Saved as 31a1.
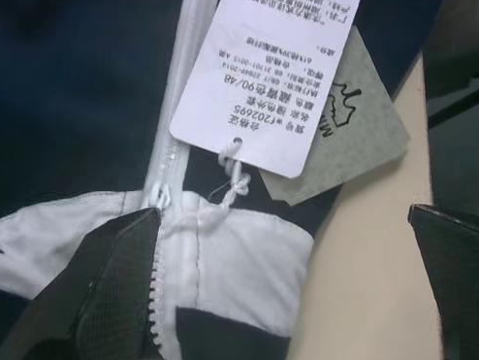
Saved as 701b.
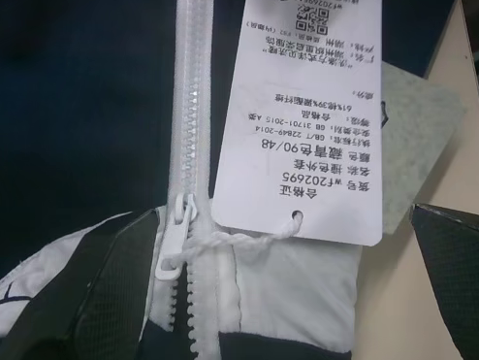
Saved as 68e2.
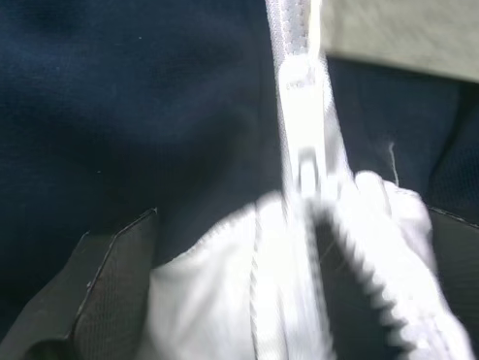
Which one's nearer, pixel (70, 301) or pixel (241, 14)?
pixel (70, 301)
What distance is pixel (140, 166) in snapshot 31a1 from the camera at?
0.141 m
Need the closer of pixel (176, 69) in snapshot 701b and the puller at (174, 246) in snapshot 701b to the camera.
the puller at (174, 246) in snapshot 701b
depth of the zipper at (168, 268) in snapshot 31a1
0.125 m
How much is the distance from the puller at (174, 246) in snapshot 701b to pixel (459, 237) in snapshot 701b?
0.084 m
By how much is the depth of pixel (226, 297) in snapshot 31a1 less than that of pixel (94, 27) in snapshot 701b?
0.030 m
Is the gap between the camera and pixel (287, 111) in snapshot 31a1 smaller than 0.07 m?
no
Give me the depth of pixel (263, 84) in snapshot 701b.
0.142 m
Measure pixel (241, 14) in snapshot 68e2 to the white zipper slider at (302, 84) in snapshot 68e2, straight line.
0.024 m
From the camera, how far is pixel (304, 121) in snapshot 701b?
0.141 m
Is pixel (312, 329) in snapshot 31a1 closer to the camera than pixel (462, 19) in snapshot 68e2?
no
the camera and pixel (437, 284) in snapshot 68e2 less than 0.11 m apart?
yes
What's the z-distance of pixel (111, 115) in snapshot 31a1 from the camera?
0.143 m
